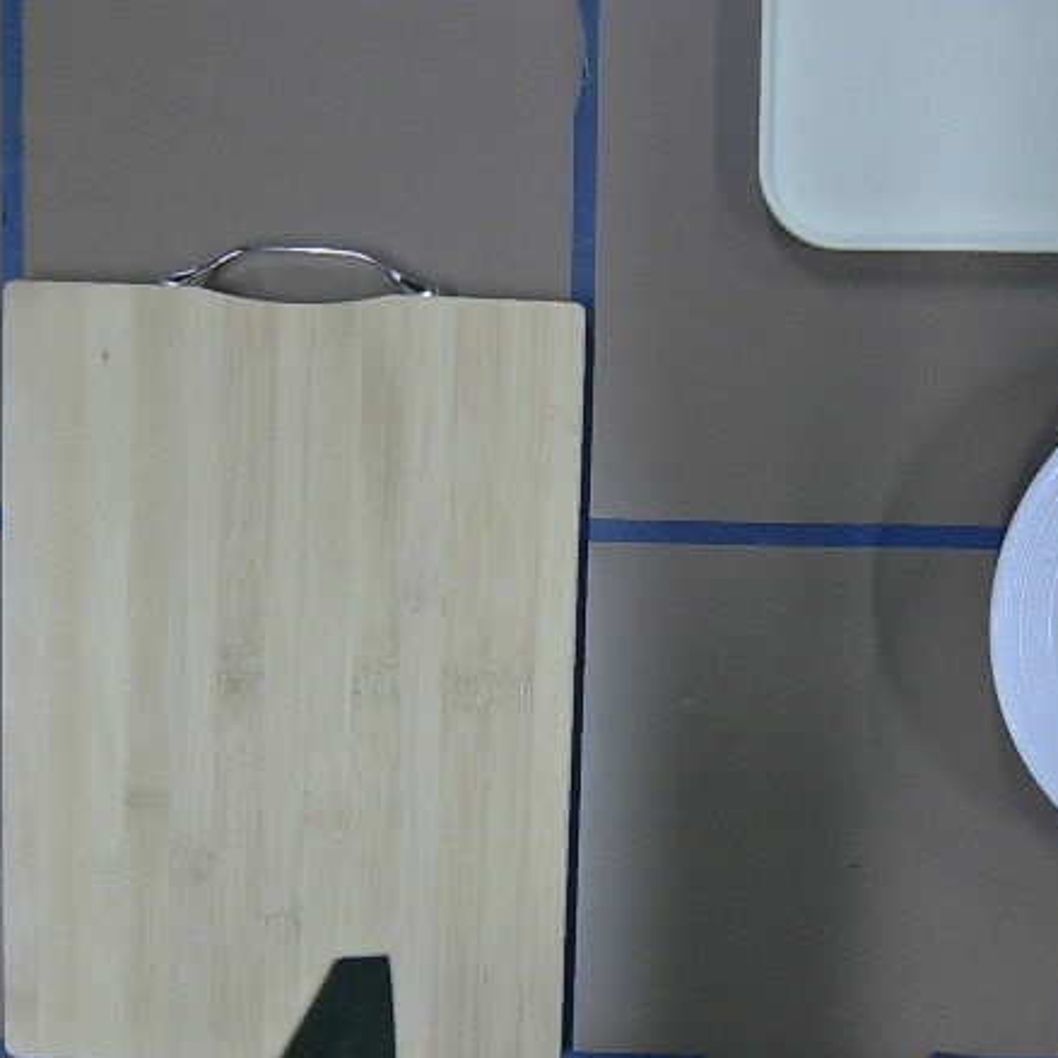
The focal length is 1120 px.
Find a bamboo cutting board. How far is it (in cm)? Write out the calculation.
Location: (290, 519)
Edges: (4, 669), (572, 687)
Apparent span = sqrt((572 - 4)**2 + (687 - 669)**2) = 568 px
Actual span ~ 23.9 cm
Distance = focal length * actual span / apparent span = 1120 * 23.9 / 568 = 47.1 cm
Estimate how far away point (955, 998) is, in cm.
49.9
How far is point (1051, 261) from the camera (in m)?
0.474
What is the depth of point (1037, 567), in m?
0.453
